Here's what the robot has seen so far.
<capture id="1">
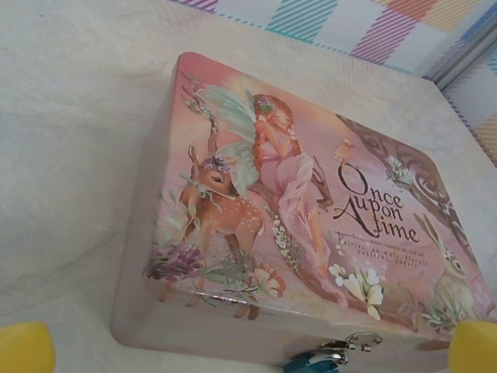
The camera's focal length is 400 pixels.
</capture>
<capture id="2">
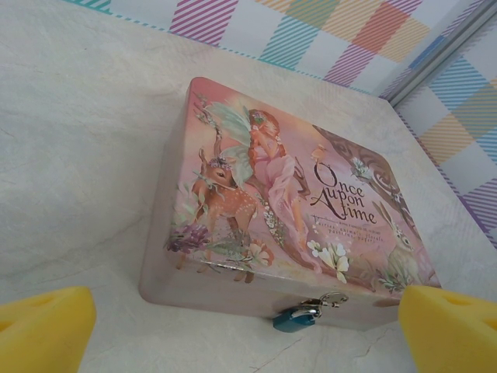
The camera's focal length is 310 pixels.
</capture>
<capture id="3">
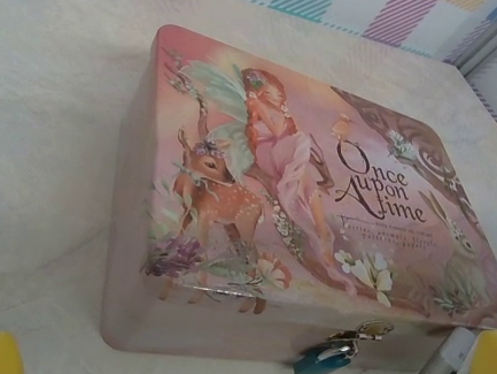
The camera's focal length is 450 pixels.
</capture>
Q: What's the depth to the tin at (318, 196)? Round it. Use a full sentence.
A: Relative to the camera, the tin at (318, 196) sits at a depth of 25 centimetres.
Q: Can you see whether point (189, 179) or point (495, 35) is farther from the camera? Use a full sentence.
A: Between point (495, 35) and point (189, 179), the one that lies farther from the camera is point (495, 35).
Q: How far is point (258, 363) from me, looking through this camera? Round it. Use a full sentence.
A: The distance between the camera and point (258, 363) comes out to 27 centimetres.
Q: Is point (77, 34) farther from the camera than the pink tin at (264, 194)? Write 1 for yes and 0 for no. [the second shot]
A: 1
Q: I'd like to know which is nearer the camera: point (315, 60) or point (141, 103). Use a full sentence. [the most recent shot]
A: Between point (315, 60) and point (141, 103), the lens is nearest to point (141, 103).
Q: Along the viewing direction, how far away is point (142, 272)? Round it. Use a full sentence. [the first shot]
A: From the lens, point (142, 272) is about 17 centimetres away.
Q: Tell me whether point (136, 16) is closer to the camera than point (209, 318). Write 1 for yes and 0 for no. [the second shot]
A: 0
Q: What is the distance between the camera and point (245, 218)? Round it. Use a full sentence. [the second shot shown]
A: By my estimate, point (245, 218) is 20 centimetres from the camera.
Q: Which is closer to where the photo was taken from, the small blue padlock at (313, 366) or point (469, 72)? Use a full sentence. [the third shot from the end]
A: Of the small blue padlock at (313, 366) and point (469, 72), the shallower in depth is the small blue padlock at (313, 366).
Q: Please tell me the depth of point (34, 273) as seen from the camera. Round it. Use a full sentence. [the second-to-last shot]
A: The distance between the lens and point (34, 273) is 20 centimetres.
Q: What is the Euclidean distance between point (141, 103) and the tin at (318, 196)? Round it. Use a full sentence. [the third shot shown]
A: Measured in 3D, the distance from point (141, 103) to the tin at (318, 196) is 12 centimetres.
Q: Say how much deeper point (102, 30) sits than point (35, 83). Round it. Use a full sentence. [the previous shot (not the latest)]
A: Taking point (35, 83) as the reference, point (102, 30) is farther away by 9 centimetres.
